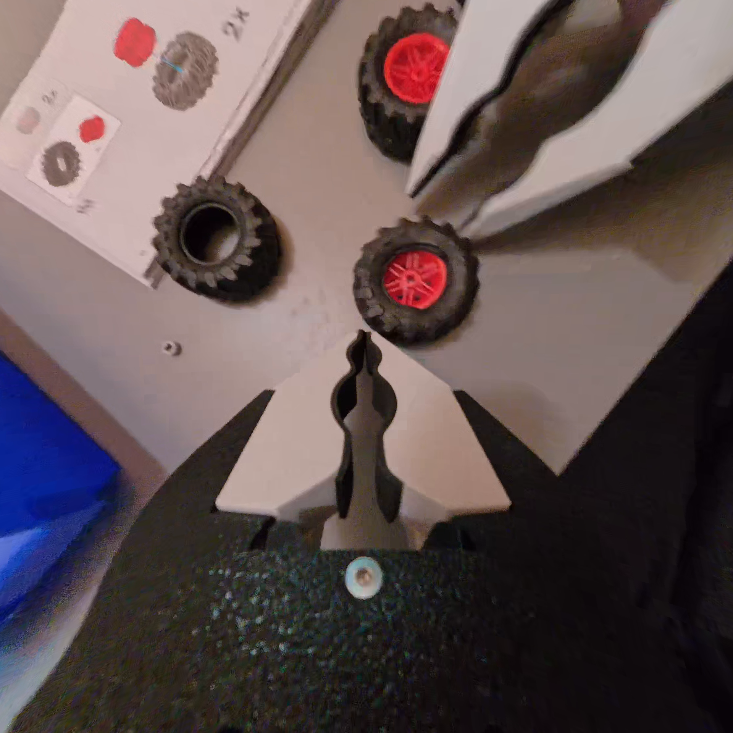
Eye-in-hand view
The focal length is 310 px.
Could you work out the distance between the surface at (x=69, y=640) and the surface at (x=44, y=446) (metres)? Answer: Just about 0.114 metres.
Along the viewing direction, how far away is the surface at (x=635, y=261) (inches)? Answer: Maybe 5.9 inches.
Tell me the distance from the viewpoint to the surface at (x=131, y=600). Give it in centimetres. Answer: I'd say 5.1 centimetres.
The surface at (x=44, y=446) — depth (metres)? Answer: Looks like 0.143 metres.
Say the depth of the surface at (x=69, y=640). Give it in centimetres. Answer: Looks like 16.7 centimetres.
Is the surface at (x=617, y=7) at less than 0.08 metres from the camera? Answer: No
